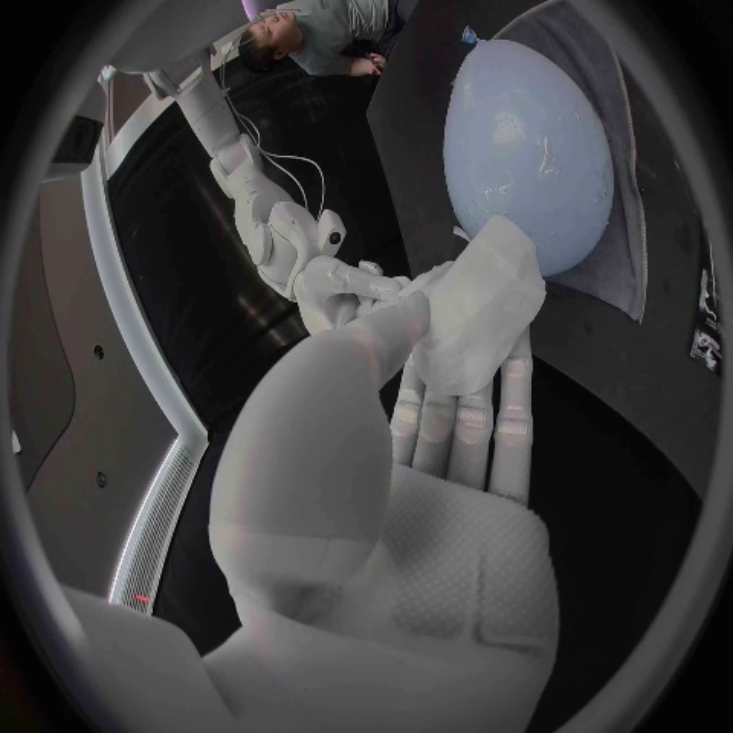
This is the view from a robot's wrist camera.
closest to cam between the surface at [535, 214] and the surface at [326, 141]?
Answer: The surface at [535, 214].
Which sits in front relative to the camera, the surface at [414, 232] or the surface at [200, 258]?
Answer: The surface at [414, 232].
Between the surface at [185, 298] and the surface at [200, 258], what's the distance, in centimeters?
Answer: 21.2cm.
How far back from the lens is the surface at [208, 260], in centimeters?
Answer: 89.7cm.
